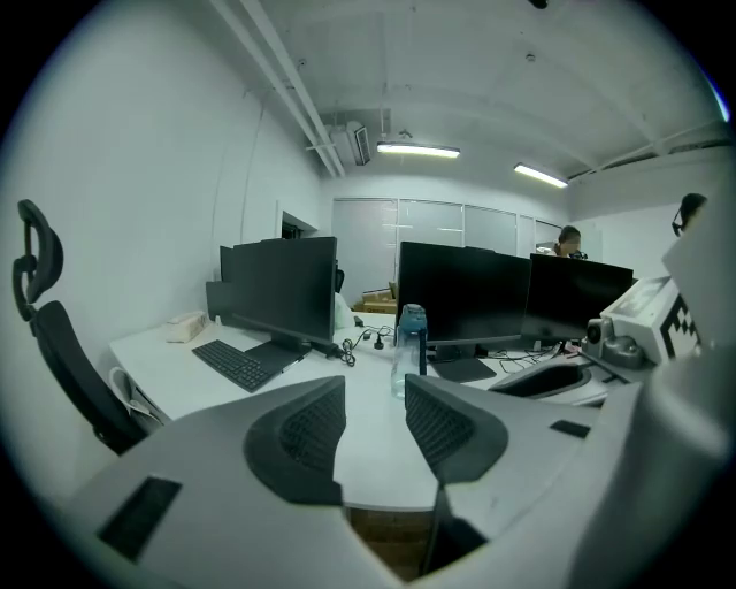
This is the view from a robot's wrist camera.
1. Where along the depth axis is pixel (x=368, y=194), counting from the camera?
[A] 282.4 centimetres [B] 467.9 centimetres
[A]
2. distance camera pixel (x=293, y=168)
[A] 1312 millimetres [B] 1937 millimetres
[B]
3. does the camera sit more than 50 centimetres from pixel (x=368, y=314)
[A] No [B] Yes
[B]
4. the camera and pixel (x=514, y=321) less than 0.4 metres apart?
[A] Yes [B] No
[B]
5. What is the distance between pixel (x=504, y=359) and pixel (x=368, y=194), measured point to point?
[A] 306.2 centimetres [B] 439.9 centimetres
[A]
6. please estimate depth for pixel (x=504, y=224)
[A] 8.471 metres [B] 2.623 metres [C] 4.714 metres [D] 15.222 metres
[B]
